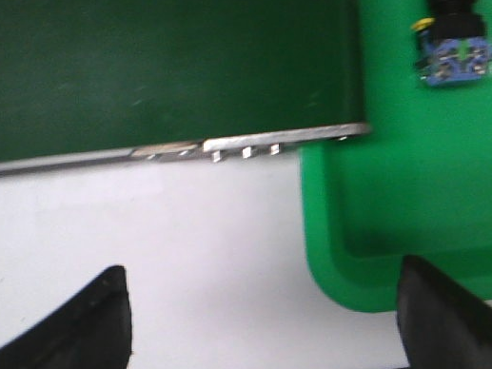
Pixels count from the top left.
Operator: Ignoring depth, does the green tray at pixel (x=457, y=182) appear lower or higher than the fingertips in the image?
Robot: higher
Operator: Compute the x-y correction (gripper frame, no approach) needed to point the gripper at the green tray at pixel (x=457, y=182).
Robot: 115 mm to the right, then 37 mm down
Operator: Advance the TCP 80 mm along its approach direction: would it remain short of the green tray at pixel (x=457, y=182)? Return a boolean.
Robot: true
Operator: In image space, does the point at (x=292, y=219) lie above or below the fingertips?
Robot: above
